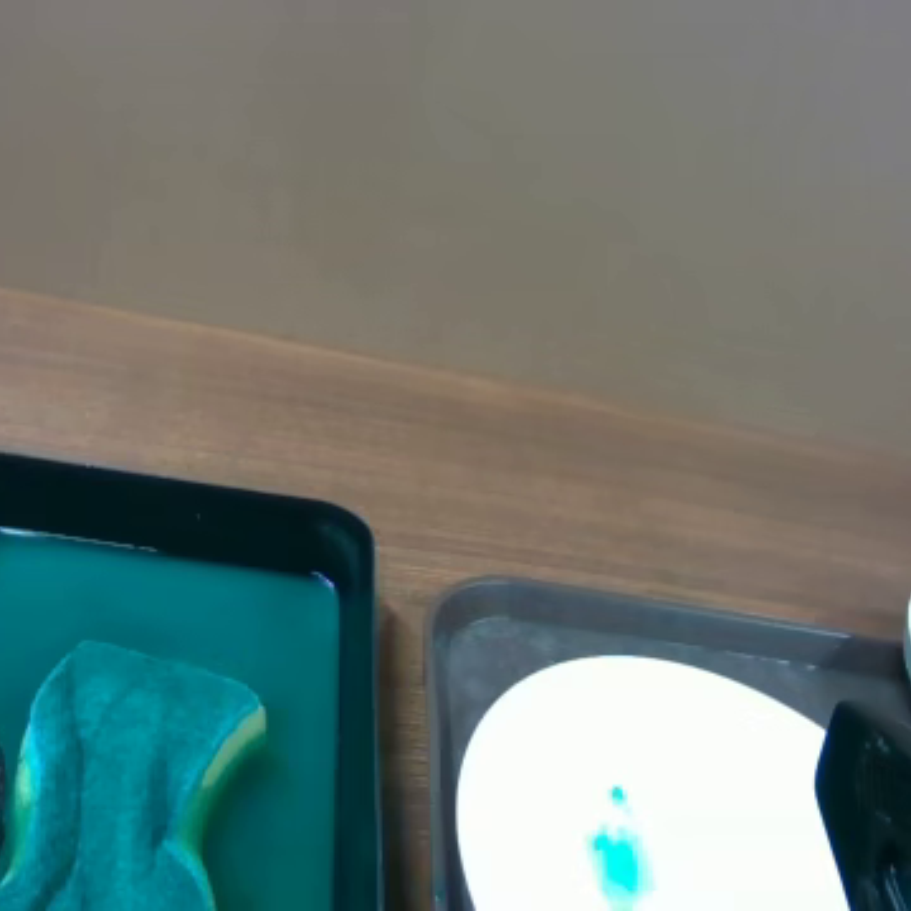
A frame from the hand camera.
For a person standing where the camera is and facing the same way, which hand, left or right, is nearer to the green sponge @ 142,722? left
Splitting the image down the middle and listing items per half, on which half's list, left or right, does the green sponge @ 142,722 appear? left
